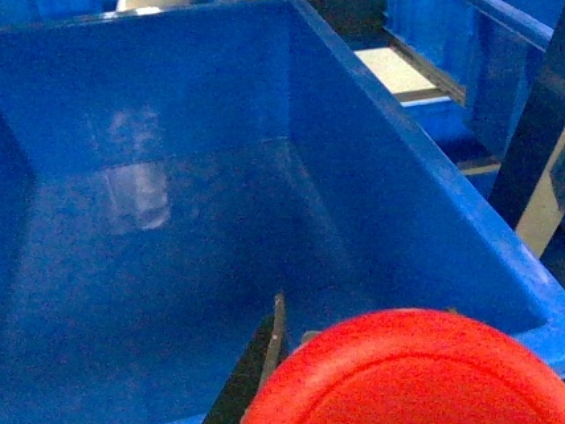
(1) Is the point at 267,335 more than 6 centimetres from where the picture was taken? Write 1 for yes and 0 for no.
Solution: 1
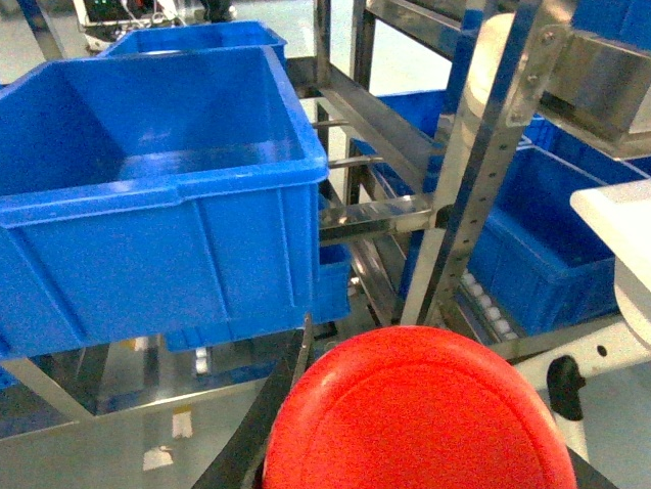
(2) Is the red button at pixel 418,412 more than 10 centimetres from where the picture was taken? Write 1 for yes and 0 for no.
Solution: 0
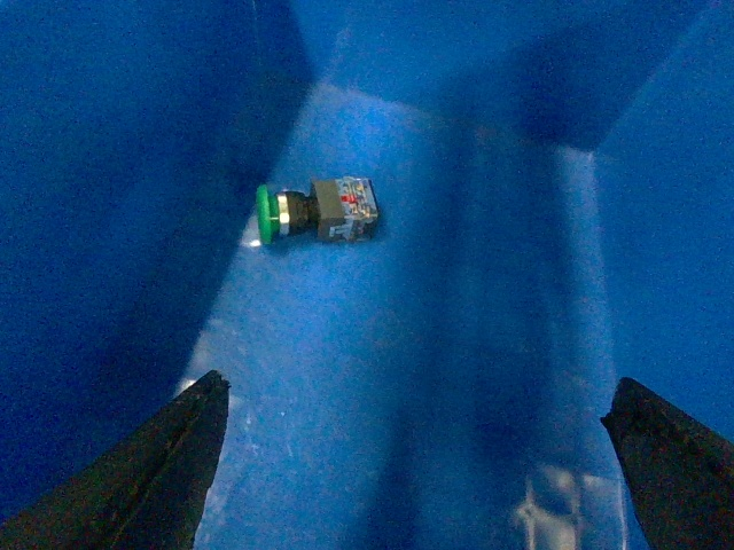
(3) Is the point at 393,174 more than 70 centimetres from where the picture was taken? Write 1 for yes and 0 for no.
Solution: 0
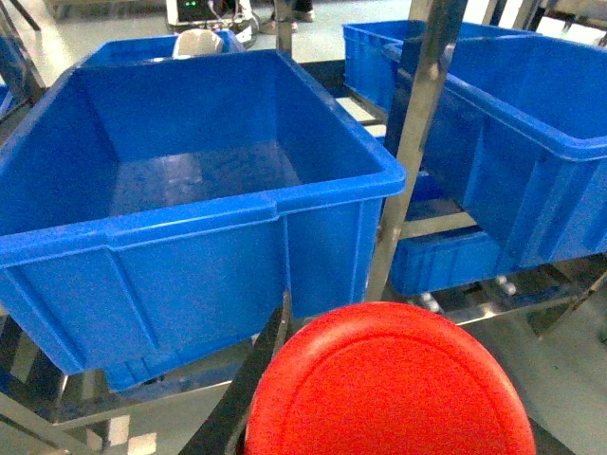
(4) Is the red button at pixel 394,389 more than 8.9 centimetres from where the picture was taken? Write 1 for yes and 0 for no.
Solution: 0
